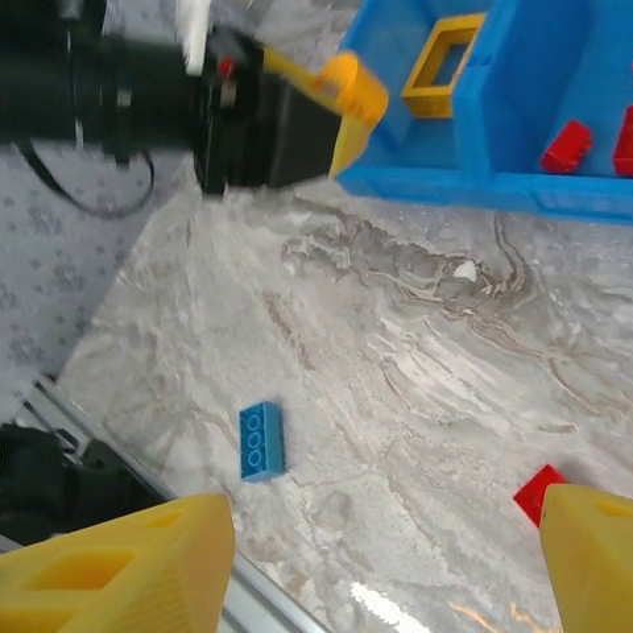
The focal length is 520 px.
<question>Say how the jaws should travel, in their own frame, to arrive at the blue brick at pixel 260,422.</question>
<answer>left 105 millimeters; down 205 millimeters; forward 301 millimeters</answer>
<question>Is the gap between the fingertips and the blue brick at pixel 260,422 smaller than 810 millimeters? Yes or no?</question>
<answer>yes</answer>
